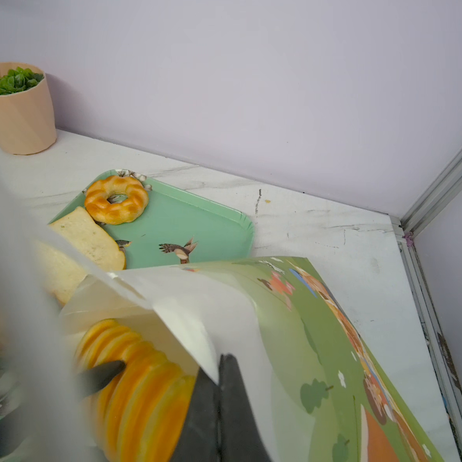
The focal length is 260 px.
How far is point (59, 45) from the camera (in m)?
0.505
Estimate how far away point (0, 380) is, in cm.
28.8
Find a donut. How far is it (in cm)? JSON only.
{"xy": [112, 214], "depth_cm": 42.6}
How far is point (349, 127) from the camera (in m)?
0.479
